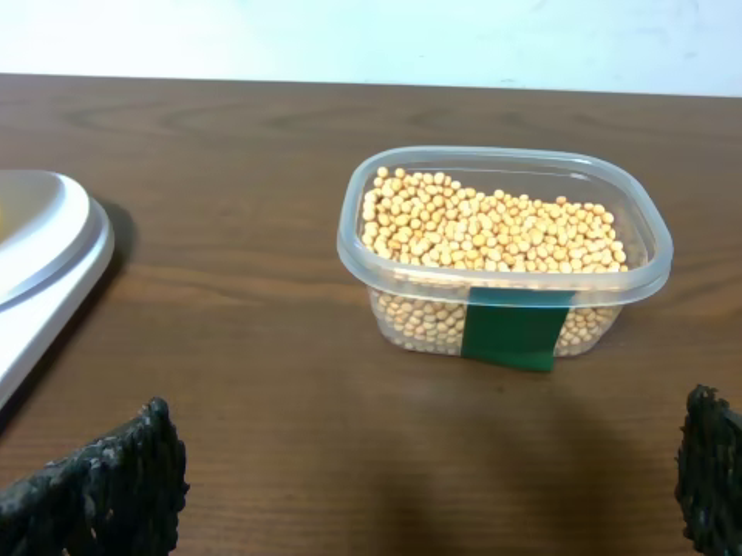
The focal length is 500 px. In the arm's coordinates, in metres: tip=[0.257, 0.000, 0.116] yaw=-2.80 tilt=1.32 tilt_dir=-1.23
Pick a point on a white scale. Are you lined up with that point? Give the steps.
White scale: at (5, 300)
Going straight down, the gripper lands: below the image
Gap right in the image ≈ -0.210 m
Gap up in the image ≈ 0.133 m
Image right, in the arm's axes = (cos(yaw), sin(yaw)) = (cos(-2.80), sin(-2.80)) = (-0.942, -0.335)
Image up, in the arm's axes = (-sin(yaw), cos(yaw)) = (0.335, -0.942)
Move = gap right · image right + gap up · image up = -0.210 · (-0.942, -0.335) + 0.133 · (0.335, -0.942) = (0.242, -0.055) m
Target = tip + move = (0.257, 0.000) + (0.242, -0.055) = (0.499, -0.055) m
Length of the move = √(0.242² + (-0.055)²) = 0.248 m
Lined up (within 0.02 m)? 0.248 ≥ 0.02, so no
